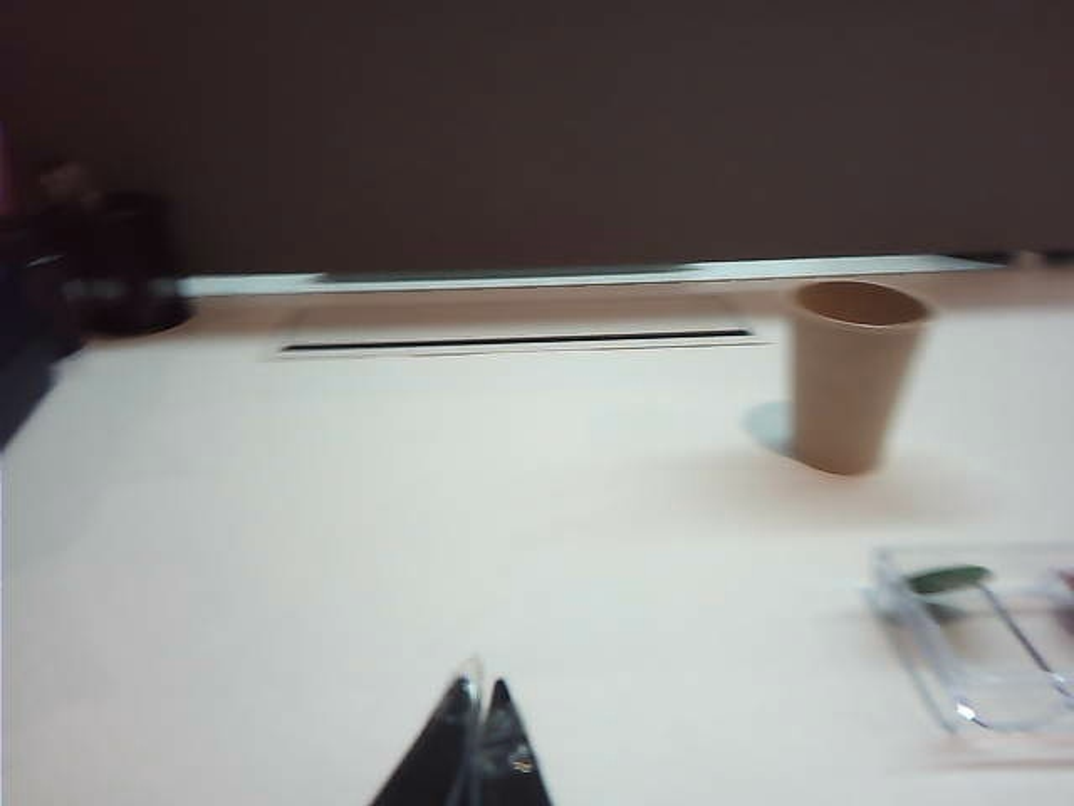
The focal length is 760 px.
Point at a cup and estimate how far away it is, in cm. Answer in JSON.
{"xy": [856, 328], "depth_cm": 37.2}
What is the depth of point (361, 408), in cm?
49.9
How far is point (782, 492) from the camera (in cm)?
41.0
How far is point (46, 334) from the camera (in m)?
0.541
